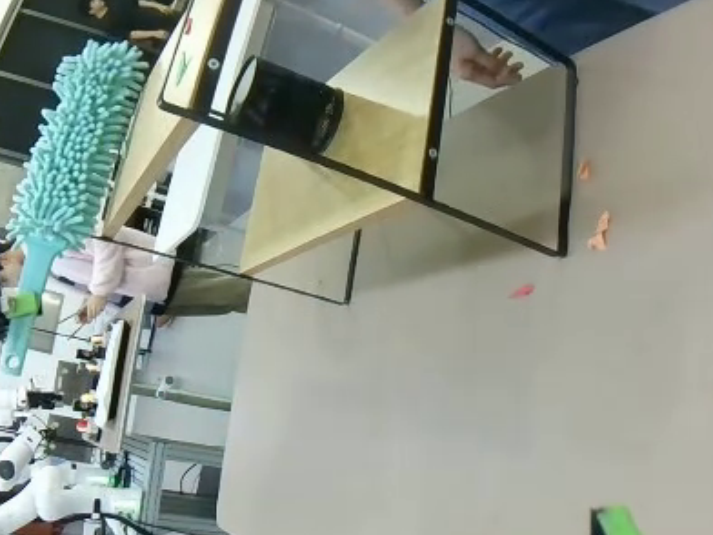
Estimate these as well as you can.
how far apart pixel (648, 40) and pixel (693, 372)
Use cm.
30.5 centimetres
What's the z-distance of pixel (604, 164) from the camera in cm?
54.3 centimetres
Where along the depth axis is pixel (319, 266), counting from the camera in cm?
101.3 centimetres
Can you see whether pixel (353, 151) or pixel (693, 372) is farther from the camera?
pixel (353, 151)
